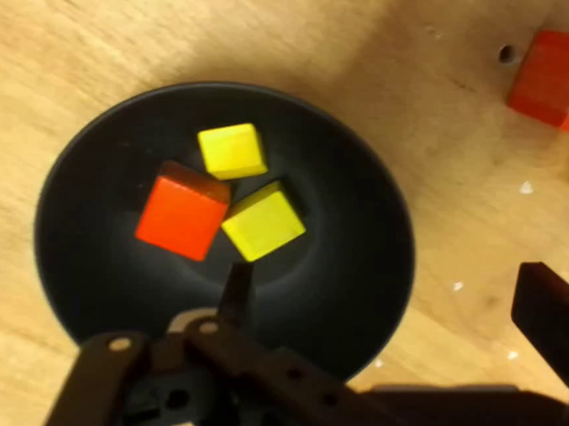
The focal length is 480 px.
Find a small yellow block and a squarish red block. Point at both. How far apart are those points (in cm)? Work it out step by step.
Small yellow block: at (233, 150), depth ≈ 23.8 cm
Squarish red block: at (183, 213), depth ≈ 24.2 cm
Offset in the image plane ≈ 4.0 cm
Depth offset = 24.2 - 23.8 = 0.4 cm
Total distance = √(offset in the image plane² + depth offset²) = √(4.0² + 0.4²) = 4.0 cm
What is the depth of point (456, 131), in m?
0.26
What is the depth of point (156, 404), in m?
0.11
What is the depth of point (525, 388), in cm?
34.6
